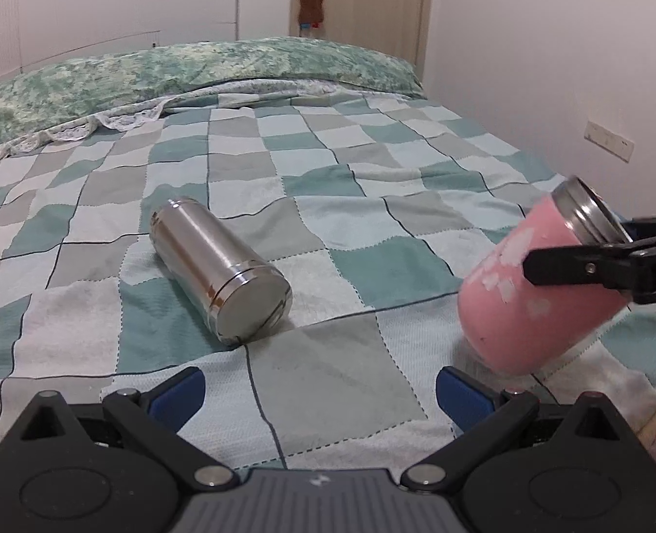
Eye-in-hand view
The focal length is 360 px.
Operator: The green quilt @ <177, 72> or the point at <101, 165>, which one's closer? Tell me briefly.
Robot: The point at <101, 165>, I think.
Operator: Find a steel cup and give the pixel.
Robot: <221, 272>
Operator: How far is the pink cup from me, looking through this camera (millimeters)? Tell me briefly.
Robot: The depth is 159 mm.
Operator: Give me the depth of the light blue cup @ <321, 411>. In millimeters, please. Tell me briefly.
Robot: I don't see a light blue cup.
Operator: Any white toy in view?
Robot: no
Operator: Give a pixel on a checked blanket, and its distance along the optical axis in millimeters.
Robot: <323, 189>, 450 mm
